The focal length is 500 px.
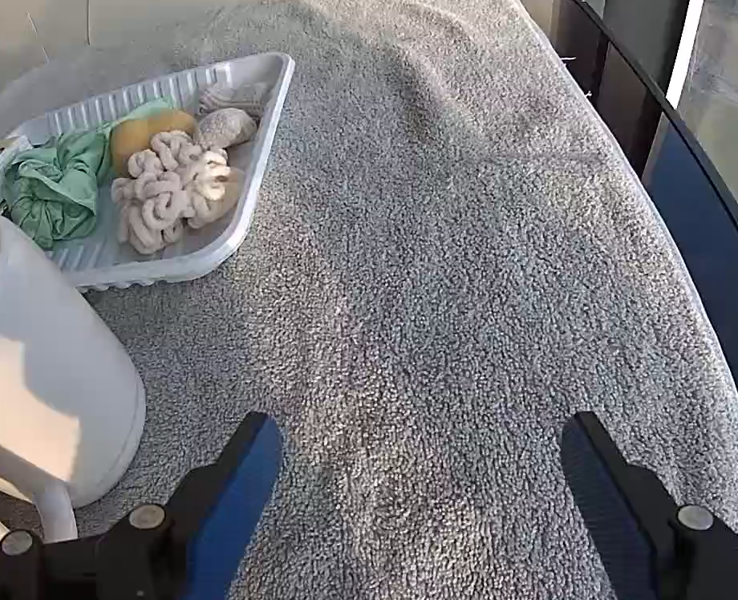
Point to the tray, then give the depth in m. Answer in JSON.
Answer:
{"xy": [225, 249], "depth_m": 0.197}

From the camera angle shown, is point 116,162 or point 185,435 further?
point 116,162

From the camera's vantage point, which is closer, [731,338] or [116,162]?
[731,338]

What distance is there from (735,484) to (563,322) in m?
0.098

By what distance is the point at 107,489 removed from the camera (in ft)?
0.555

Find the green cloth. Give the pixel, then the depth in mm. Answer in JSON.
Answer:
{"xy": [57, 193], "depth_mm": 243}

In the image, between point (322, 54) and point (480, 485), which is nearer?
point (480, 485)

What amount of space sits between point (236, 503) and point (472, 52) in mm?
347

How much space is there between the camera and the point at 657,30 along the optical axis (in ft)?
1.610

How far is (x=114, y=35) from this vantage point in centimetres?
57.3

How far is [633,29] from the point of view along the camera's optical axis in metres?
0.500

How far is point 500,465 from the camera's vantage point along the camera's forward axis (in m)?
0.159

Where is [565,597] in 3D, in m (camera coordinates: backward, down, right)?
(-0.129, 0.097, 0.061)

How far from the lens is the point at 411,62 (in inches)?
12.59

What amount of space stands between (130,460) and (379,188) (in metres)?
0.177

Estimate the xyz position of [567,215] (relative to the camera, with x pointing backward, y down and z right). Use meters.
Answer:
(-0.224, -0.042, 0.097)

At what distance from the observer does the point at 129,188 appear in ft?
0.765

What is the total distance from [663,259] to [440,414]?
0.423 feet

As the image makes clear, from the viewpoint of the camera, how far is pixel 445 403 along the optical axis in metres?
0.177
